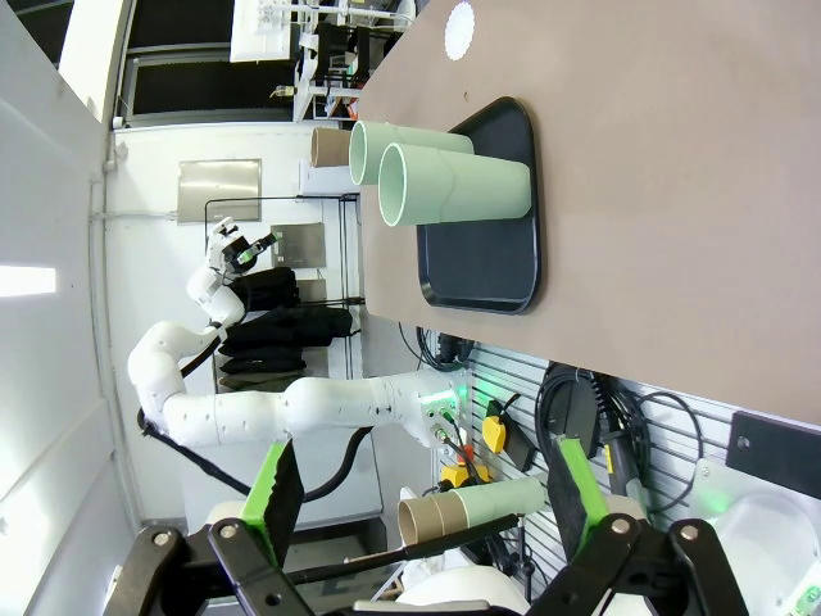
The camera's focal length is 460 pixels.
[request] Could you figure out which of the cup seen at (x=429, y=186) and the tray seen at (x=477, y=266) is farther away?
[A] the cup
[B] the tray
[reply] B
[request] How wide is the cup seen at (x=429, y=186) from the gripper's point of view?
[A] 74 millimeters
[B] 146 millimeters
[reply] A
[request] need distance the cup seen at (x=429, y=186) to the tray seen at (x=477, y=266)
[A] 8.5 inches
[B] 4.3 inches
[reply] A
